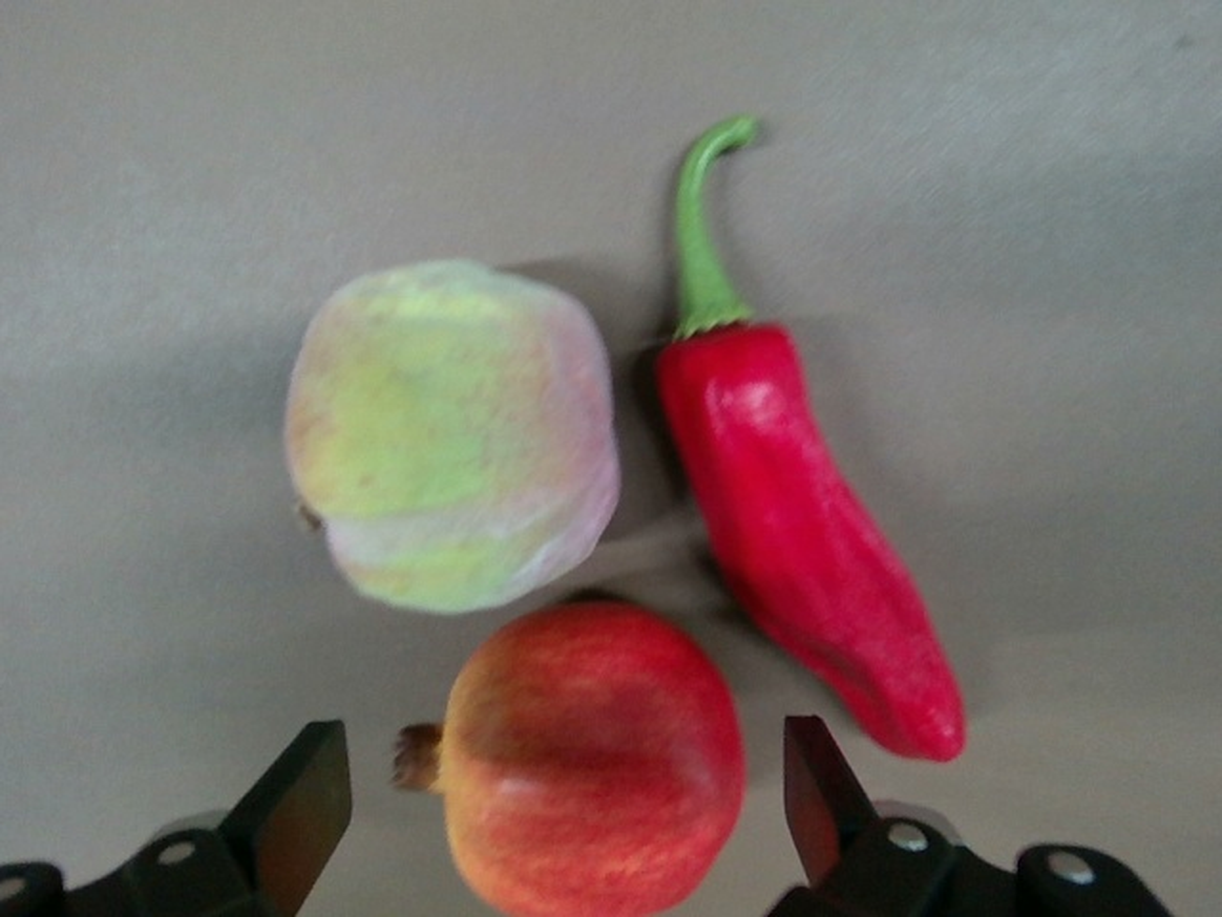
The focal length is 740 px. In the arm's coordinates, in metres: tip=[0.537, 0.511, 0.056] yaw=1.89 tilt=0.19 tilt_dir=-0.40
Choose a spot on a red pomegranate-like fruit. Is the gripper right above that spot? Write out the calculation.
Red pomegranate-like fruit: pixel (587, 763)
Going straight down, the gripper lands at: (567, 730)
Error right in the image ≈ 0.005 m
Error up in the image ≈ -0.005 m
Image right, in the arm's axes = (cos(yaw), sin(yaw)) = (cos(1.89), sin(1.89)) = (-0.314, 0.949)
Image up, in the arm's axes = (-sin(yaw), cos(yaw)) = (-0.949, -0.314)
Move = error right × image right + error up × image up = 0.005 × (-0.314, 0.949) + (-0.005) × (-0.949, -0.314) = (0.003, 0.006) m
Goal = tip + move = (0.537, 0.511) + (0.003, 0.006) = (0.540, 0.517) m
Length of the move = √(0.003² + 0.006²) = 0.007 m
Lined up (within 0.02 m)? 0.007 < 0.02, so yes
